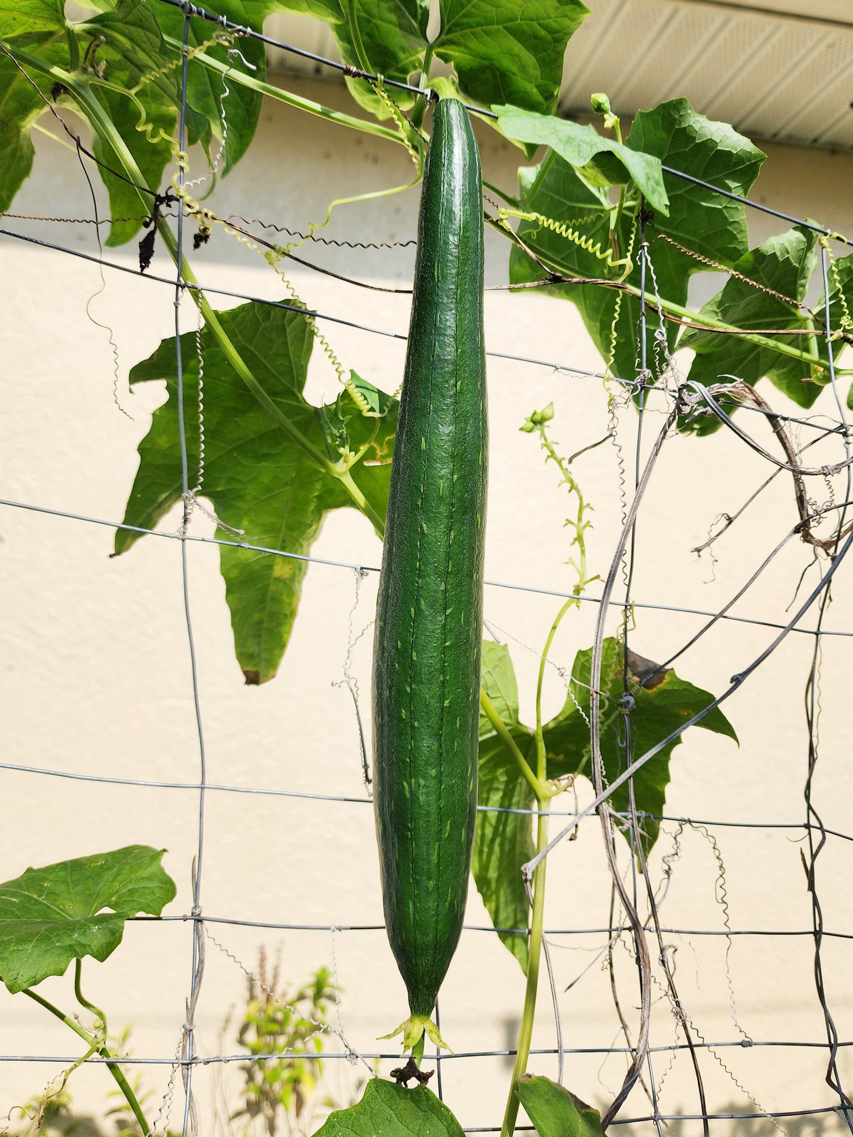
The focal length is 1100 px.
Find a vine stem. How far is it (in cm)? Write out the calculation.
Pixel: (512, 746)
Opposite edges: (480, 689), (546, 799)
Size in pixels = sqrt((546 - 480)^2 + (799 - 689)^2) = 128 px
True size ≈ 7.3 cm
Distance = focal length * true size / size in pixels = 1100 * 7.3 / 128 = 62.7 cm
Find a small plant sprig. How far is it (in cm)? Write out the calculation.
Pixel: (574, 489)
Opposite edges: (543, 409), (591, 582)
Size in pixels = sqrt((591 - 543)^2 + (582 - 409)^2) = 180 px
True size ≈ 11.1 cm
Distance = focal length * true size / size in pixels = 1100 * 11.1 / 180 = 67.8 cm
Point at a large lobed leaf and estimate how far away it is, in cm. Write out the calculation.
Pixel: (255, 467)
Opposite edges: (241, 306), (272, 674)
Size in pixels = sqrt((272 - 241)^2 + (674 - 306)^2) = 369 px
True size ≈ 21.9 cm
Distance = focal length * true size / size in pixels = 1100 * 21.9 / 369 = 65.3 cm
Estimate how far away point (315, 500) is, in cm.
67.2
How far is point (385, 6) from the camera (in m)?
0.580
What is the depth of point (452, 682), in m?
0.484
